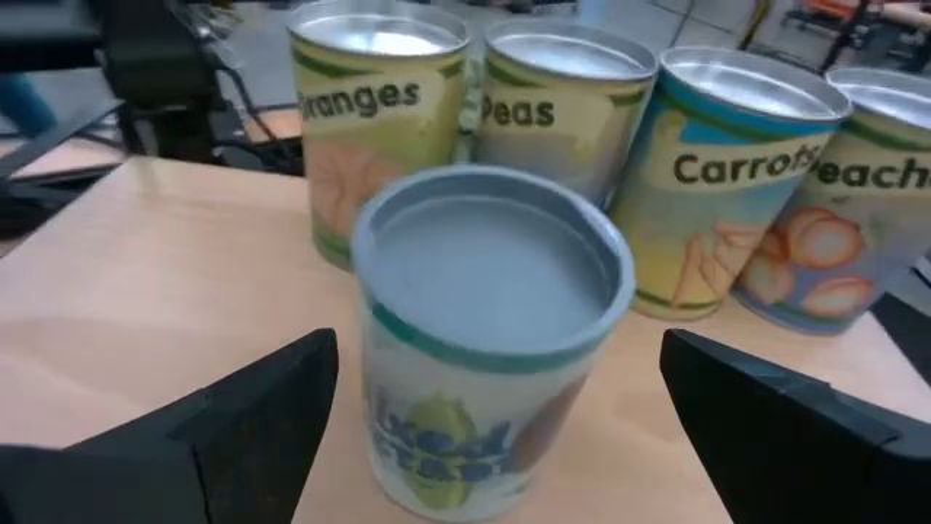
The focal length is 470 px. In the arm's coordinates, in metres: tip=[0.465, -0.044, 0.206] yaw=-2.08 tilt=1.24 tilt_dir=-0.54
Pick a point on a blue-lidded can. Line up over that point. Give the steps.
Blue-lidded can: pixel (492, 338)
Going straight down, the gripper lands at: (507, 345)
Error right in the picture ≈ -0.006 m
Error up in the picture ≈ -0.011 m
Picture right, in the arm's axes = (cos(yaw), sin(yaw)) = (cos(-2.08), sin(-2.08)) = (-0.487, -0.873)
Picture up, in the arm's axes = (-sin(yaw), cos(yaw)) = (0.873, -0.487)
Move = error right × picture right + error up × picture up = -0.006 × (-0.487, -0.873) + (-0.011) × (0.873, -0.487) = (-0.007, 0.011) m
New position = tip + move = (0.465, -0.044) + (-0.007, 0.011) = (0.458, -0.033) m
Length of the move = √((-0.007)² + 0.011²) = 0.013 m
Lined up to begin with (within 0.02 m)? 0.013 < 0.02, so yes
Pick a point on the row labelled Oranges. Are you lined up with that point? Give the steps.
Row labelled Oranges: pixel (381, 124)
Going straight down, the gripper lands at: (507, 345)
Error right in the picture ≈ -0.040 m
Error up in the picture ≈ 0.085 m
Picture right, in the arm's axes = (cos(yaw), sin(yaw)) = (cos(-2.08), sin(-2.08)) = (-0.487, -0.873)
Picture up, in the arm's axes = (-sin(yaw), cos(yaw)) = (0.873, -0.487)
Move = error right × picture right + error up × picture up = -0.040 × (-0.487, -0.873) + 0.085 × (0.873, -0.487) = (0.094, -0.006) m
New position = tip + move = (0.465, -0.044) + (0.094, -0.006) = (0.559, -0.050) m
Length of the move = √(0.094² + (-0.006)²) = 0.094 m
Lined up (within 0.02 m)? 0.094 ≥ 0.02, so no
